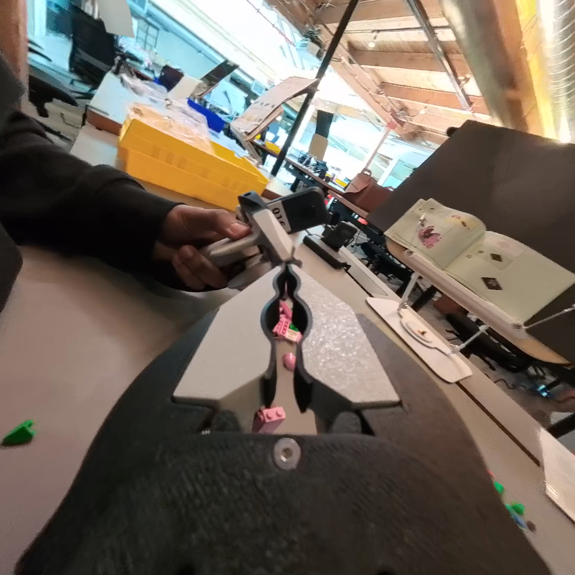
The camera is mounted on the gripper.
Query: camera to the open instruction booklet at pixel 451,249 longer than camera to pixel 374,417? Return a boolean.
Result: True
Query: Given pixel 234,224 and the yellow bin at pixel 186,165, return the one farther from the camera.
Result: The yellow bin at pixel 186,165
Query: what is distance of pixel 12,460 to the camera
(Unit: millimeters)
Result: 122 mm
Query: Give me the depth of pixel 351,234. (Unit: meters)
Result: 0.766 m
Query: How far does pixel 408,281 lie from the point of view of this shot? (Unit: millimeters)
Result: 2101 mm
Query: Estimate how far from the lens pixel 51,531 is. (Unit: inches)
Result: 1.7 in
